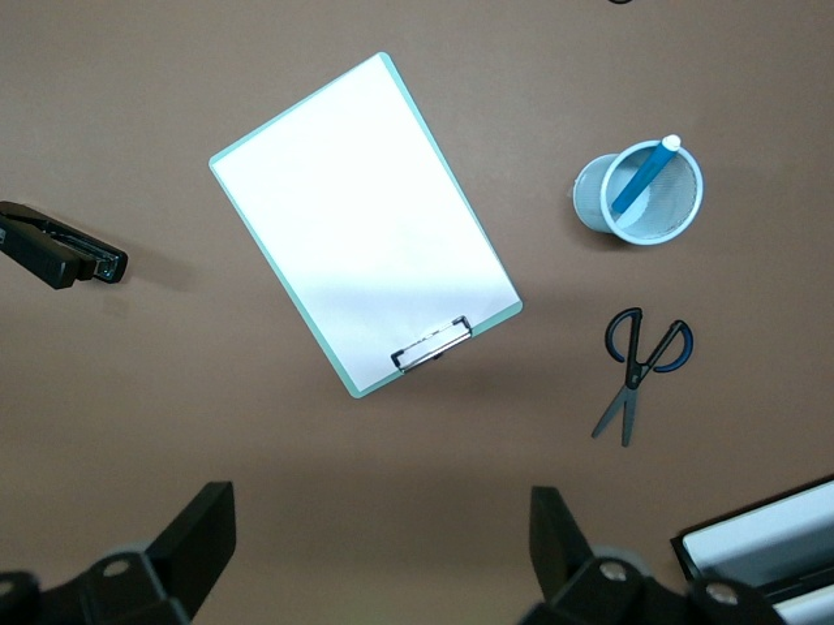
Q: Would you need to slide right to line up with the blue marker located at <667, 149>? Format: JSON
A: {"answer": true}
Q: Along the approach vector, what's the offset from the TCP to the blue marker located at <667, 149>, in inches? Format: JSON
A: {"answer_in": 10.5}
